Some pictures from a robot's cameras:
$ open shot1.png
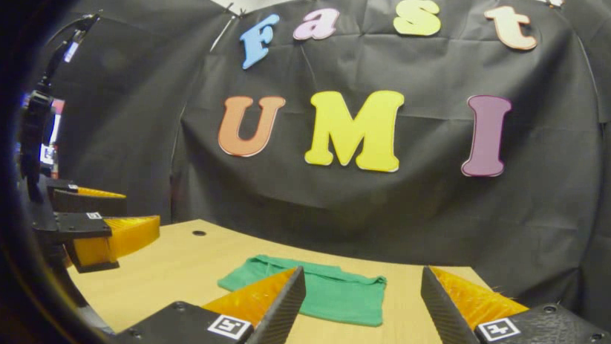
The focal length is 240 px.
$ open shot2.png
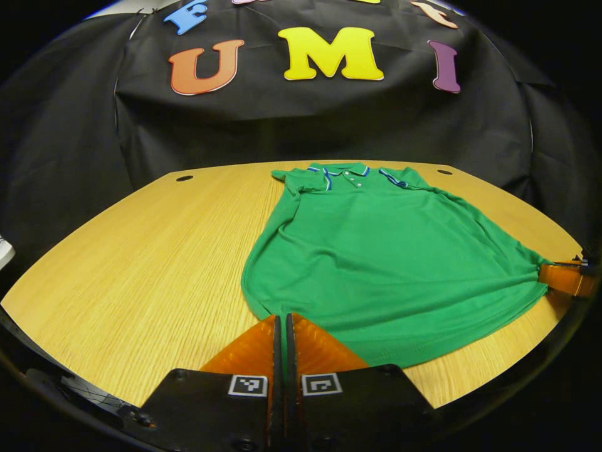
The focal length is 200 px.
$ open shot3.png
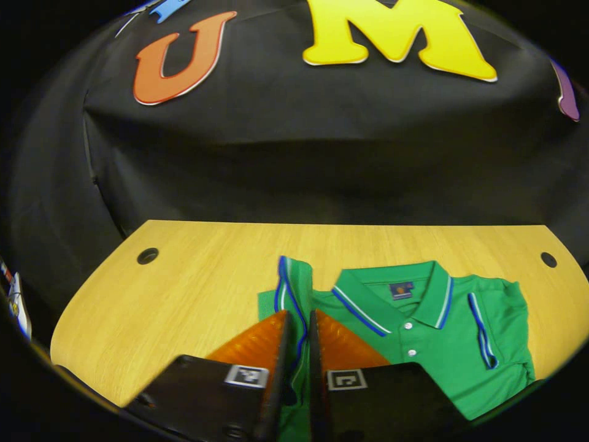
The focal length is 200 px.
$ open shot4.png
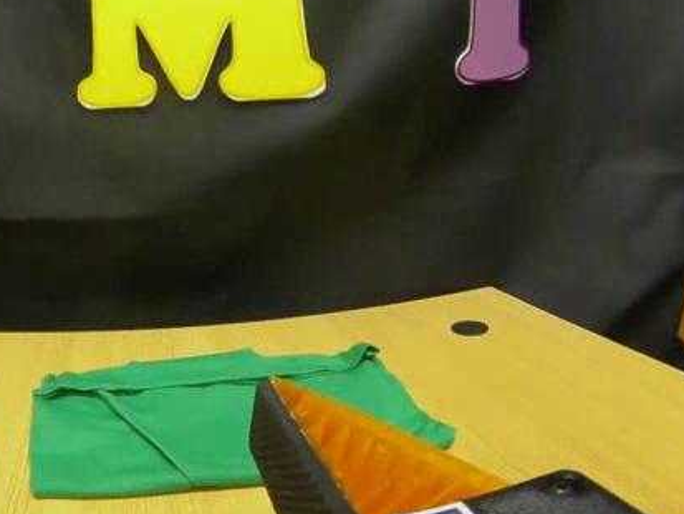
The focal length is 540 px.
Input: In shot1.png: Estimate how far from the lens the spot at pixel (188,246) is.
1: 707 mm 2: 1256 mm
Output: 1
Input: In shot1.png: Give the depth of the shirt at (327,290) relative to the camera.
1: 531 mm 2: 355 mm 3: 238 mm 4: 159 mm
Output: 1
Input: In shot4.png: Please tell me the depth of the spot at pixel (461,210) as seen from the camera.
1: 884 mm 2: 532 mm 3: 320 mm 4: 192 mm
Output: 1
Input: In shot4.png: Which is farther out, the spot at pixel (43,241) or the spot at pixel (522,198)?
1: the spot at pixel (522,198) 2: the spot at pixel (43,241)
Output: 1
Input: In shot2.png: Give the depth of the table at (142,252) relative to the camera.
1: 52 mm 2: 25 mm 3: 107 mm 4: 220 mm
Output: 4
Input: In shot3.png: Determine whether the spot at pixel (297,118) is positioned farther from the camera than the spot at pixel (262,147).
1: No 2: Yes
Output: 1
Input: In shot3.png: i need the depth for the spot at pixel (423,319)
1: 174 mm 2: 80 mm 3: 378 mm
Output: 1
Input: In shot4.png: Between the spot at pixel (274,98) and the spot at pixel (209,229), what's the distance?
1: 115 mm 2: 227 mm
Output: 2
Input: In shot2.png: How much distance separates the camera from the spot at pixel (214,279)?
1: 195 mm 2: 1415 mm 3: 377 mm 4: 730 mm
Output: 1
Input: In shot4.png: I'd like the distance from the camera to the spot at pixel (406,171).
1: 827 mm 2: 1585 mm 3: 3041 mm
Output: 1
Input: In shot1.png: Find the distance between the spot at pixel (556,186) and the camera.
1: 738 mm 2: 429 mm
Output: 2
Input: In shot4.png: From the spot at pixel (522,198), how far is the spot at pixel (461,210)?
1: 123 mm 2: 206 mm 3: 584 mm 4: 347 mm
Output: 1
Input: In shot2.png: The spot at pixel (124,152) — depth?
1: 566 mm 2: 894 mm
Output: 1
